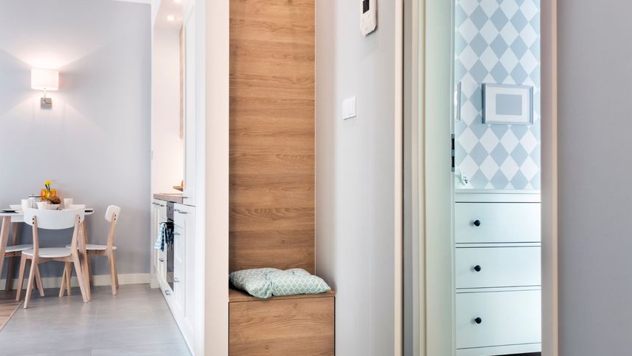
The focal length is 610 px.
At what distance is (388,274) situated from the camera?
2192mm

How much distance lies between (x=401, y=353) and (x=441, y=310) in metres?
0.32

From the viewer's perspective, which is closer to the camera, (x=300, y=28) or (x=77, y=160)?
(x=300, y=28)

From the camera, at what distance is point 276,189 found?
2993mm

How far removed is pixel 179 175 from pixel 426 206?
15.0 feet

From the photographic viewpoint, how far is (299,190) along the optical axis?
9.94 feet

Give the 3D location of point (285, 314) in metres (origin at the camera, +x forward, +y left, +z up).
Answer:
(2.65, 0.13, -0.59)

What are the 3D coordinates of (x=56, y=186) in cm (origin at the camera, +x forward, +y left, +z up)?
(601, 250, -9)

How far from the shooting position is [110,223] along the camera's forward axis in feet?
18.8

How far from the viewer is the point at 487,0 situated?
1523 millimetres

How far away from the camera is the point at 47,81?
5.89 m

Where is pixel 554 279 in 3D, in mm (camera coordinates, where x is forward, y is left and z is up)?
(1347, -534, -227)

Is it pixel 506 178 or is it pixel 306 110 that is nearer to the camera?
pixel 506 178

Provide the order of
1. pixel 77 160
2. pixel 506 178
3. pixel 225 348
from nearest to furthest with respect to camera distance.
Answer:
pixel 506 178
pixel 225 348
pixel 77 160

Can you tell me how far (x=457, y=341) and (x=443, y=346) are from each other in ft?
0.39

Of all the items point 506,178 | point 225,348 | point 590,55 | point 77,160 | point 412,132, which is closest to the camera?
point 590,55

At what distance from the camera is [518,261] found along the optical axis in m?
1.47

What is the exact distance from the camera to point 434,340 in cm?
183

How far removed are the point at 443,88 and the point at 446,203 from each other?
0.34 m

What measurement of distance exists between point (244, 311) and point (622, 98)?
1.85 metres

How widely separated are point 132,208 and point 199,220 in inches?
145

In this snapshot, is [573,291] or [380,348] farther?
[380,348]

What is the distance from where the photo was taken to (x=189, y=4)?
3.64 meters
